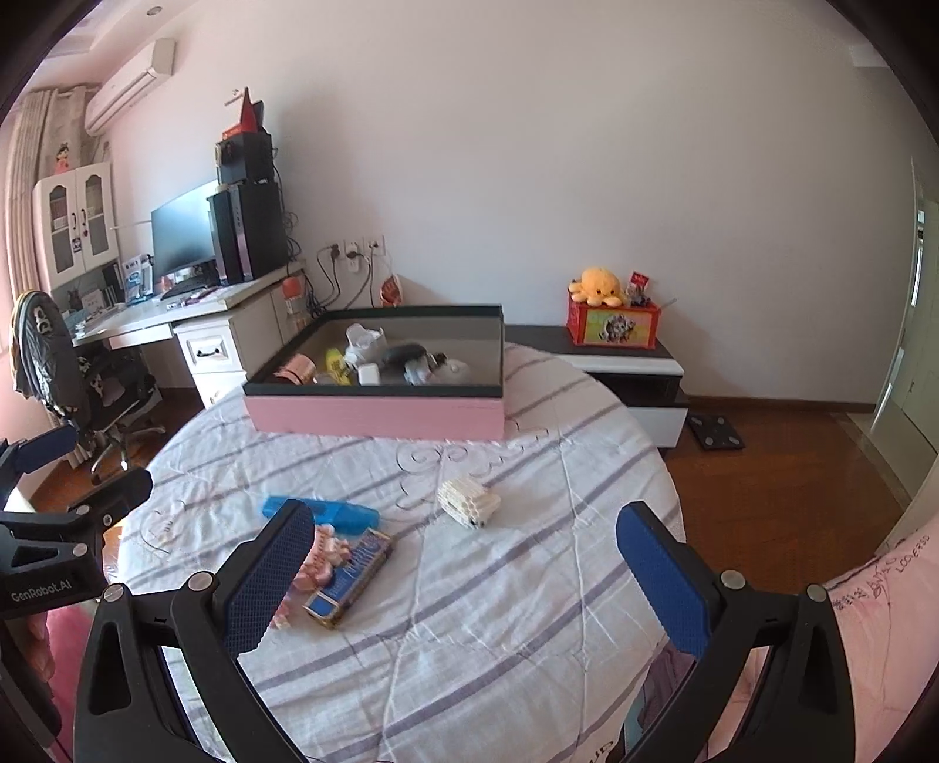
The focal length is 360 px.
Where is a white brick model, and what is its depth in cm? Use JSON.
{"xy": [468, 500], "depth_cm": 24.9}
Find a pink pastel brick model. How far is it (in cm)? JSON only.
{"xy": [323, 554], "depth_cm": 21.2}
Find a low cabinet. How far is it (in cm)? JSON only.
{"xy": [622, 367], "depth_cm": 111.6}
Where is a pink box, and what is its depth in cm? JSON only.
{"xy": [374, 414], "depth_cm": 34.0}
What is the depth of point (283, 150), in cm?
110.7
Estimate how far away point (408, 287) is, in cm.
141.9
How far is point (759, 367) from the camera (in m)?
1.41
